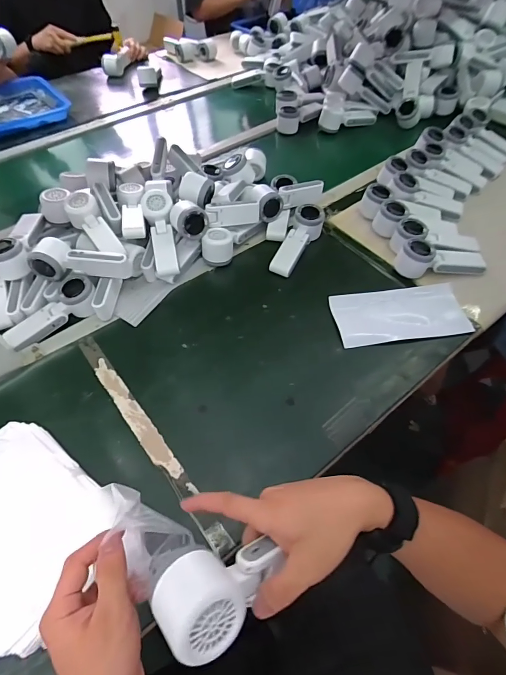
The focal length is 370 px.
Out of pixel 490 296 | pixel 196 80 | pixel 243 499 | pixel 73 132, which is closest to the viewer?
pixel 243 499

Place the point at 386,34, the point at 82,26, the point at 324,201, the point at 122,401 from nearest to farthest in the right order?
the point at 122,401
the point at 324,201
the point at 386,34
the point at 82,26

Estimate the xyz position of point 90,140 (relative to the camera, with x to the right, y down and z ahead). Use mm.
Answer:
(-743, -901, 1711)

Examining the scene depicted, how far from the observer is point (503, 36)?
0.992 meters

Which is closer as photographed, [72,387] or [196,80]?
[72,387]

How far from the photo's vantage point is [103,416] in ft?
1.781

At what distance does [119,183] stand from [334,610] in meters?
0.838

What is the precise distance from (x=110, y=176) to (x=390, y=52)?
0.836 meters

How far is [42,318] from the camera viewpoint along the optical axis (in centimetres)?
62.7

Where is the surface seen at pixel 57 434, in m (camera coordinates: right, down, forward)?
(-0.272, 0.134, 0.520)

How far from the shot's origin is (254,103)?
4.091 ft

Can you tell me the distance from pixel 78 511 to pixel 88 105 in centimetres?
136.6

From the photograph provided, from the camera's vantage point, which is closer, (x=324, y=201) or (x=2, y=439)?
(x=2, y=439)

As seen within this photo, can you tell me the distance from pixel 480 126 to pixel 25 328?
1.118m

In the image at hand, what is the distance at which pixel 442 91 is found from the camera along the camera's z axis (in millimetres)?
1001

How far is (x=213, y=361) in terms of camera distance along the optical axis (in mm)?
595

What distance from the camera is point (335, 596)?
0.536m

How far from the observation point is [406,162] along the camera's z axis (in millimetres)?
819

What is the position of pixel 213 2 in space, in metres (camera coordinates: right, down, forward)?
(-0.164, -1.375, 1.537)

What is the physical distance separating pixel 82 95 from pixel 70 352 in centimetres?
113.1

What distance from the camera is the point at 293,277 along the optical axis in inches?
27.72

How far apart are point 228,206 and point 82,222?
0.267 metres
